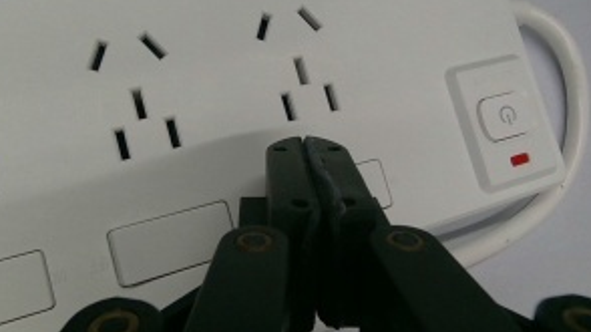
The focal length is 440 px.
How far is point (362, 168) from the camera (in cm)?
11.8
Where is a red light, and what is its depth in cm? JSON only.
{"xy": [519, 159], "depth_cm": 12.7}
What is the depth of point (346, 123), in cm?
12.0
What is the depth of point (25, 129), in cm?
10.3
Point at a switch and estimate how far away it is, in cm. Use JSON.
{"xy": [503, 109], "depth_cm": 12.8}
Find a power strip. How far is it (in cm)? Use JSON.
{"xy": [71, 115], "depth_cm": 10.6}
